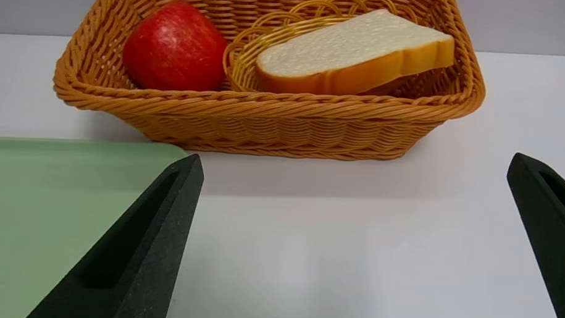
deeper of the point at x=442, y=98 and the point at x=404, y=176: the point at x=404, y=176
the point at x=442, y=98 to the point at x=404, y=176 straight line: 9.3 centimetres
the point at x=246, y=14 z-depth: 41.0 centimetres
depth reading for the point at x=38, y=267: 28.5 centimetres
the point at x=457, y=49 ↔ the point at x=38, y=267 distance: 33.7 centimetres
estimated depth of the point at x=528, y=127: 37.4 centimetres
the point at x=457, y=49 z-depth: 29.8 centimetres
